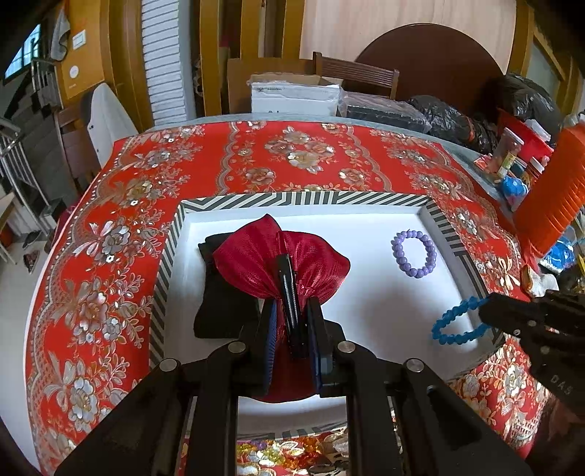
Let me know the depth of the black pouch at [219, 300]. Roughly is fine.

Approximately 0.17 meters

Need depth of the white tray at [384, 311] from the camera. Roughly is fine.

Approximately 0.20 meters

What's the 3D distance the white tray at [384, 311] to the red pouch at [251, 257]? Roughly is fine.

Approximately 0.15 meters

